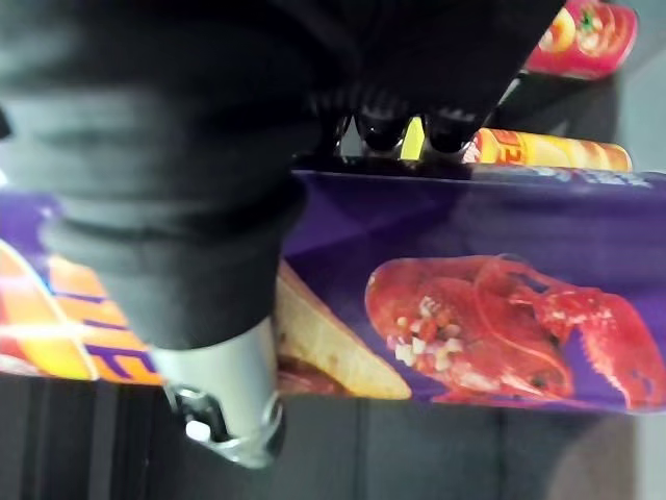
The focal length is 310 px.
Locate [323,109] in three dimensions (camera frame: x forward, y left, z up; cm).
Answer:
(7.2, 0.0, 3.5)

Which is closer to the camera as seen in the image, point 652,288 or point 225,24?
point 225,24

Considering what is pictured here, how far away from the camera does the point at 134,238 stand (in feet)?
0.17

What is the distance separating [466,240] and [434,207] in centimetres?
1.2

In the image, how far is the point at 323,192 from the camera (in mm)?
83

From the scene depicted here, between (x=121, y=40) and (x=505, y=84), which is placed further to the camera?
(x=505, y=84)

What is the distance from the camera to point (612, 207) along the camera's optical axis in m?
0.08

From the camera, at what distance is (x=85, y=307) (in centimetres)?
8.3

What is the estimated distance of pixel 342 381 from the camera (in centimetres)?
8.9

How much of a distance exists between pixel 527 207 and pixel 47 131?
0.327 ft

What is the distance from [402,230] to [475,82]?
3.7 cm

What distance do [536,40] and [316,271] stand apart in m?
0.07

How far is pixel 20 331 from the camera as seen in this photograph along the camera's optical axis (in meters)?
0.08

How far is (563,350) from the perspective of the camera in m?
0.09

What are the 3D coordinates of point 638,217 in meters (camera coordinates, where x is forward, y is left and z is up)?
(0.082, -0.083, 0.012)

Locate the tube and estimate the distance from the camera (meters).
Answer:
(468, 293), 0.084 meters

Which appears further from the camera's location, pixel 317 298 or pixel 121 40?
pixel 317 298

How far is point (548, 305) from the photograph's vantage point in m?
0.08
